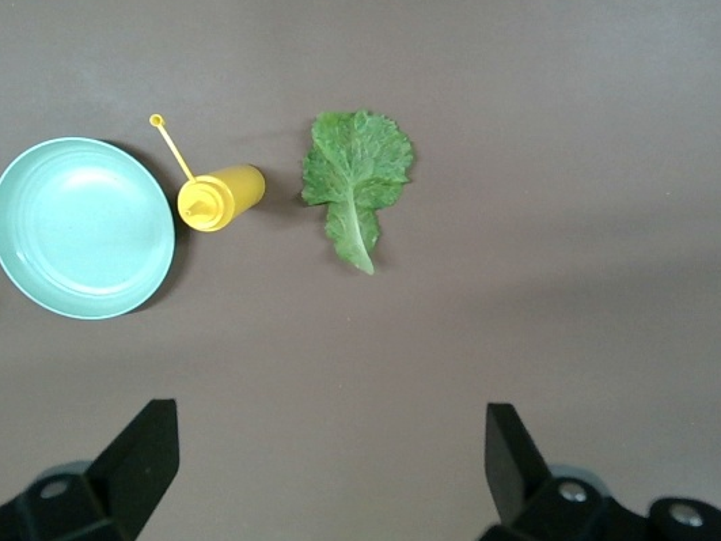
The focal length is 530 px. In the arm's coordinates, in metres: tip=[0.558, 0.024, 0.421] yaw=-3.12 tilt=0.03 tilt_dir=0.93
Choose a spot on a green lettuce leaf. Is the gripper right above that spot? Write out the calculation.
Green lettuce leaf: pixel (357, 163)
Going straight down, the gripper lands at: (364, 227)
Offset right in the picture: about -0.007 m
Offset up in the picture: about 0.067 m
Picture right, in the arm's axes = (cos(yaw), sin(yaw)) = (cos(-3.12), sin(-3.12)) = (-1.000, -0.022)
Picture up, in the arm's axes = (-sin(yaw), cos(yaw)) = (0.022, -1.000)
Move = offset right * picture right + offset up * picture up = -0.007 * (-1.000, -0.022) + 0.067 * (0.022, -1.000) = (0.008, -0.067) m
Goal = tip + move = (0.558, 0.024) + (0.008, -0.067) = (0.566, -0.043) m
Length of the move = sqrt(0.008^2 + (-0.067)^2) = 0.067 m
Lined up (within 0.02 m)? 0.067 >= 0.02, so no
